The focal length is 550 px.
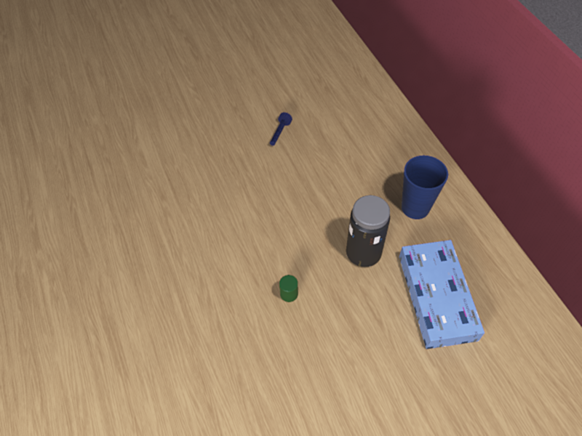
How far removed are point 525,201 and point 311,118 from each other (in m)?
0.593

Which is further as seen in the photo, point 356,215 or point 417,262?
point 417,262

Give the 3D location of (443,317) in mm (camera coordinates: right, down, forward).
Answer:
(244, 160, 882)

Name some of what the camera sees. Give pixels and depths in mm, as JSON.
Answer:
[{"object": "cup", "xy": [425, 177], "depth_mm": 1013}, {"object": "cylinder", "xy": [289, 288], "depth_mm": 912}]

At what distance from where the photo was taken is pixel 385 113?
1.184m

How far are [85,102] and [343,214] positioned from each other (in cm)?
63.3

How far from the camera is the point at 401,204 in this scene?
1.036m

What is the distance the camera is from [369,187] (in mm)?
1076

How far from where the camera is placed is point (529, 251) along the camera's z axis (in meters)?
1.421

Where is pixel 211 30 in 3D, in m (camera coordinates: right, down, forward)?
(-0.195, -0.459, 1.348)

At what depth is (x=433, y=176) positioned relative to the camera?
99.9 centimetres

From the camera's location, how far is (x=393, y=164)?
43.55 inches

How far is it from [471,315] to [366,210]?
0.240 metres

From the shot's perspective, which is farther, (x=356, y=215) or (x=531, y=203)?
(x=531, y=203)

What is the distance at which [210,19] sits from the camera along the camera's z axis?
1.373 metres

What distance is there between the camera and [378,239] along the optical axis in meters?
0.899

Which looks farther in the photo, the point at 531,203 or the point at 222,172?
the point at 531,203

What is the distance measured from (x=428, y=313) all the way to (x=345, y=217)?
0.246 m
